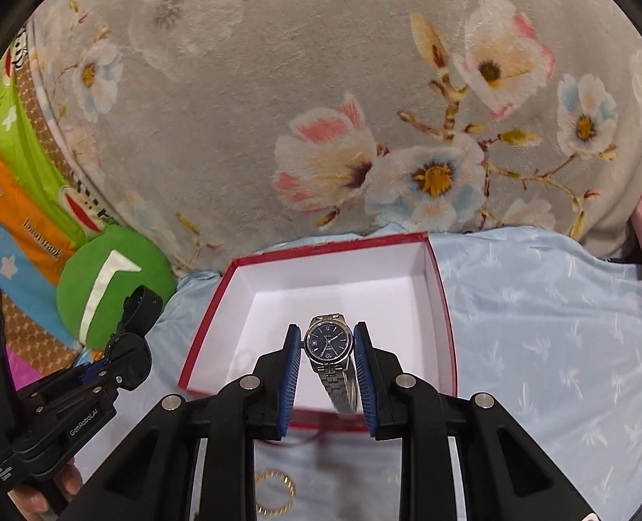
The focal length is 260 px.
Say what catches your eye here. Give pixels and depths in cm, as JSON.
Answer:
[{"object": "silver watch", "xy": [329, 343], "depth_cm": 10.6}]

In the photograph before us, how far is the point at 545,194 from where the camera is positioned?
331mm

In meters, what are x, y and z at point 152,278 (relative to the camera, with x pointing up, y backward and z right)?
(-0.042, -0.560, -0.424)

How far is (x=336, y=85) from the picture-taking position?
28.4cm

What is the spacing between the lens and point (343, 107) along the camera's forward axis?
30.7 cm

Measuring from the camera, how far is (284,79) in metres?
0.28

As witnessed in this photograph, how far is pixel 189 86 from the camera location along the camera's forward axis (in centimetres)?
28.6

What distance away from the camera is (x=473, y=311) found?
0.34 meters

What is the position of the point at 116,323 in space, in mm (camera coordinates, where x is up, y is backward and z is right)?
(-148, -483, -501)

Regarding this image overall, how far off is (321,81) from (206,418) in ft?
1.17

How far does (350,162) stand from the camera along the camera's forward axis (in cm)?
37.5

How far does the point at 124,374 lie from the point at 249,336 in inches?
11.25

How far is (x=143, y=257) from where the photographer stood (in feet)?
1.82

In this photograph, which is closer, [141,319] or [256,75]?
[141,319]

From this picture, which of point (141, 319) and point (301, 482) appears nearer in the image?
point (141, 319)

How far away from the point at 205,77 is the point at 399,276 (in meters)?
0.43

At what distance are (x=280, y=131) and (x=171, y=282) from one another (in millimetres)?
493

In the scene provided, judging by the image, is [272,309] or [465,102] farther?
[272,309]
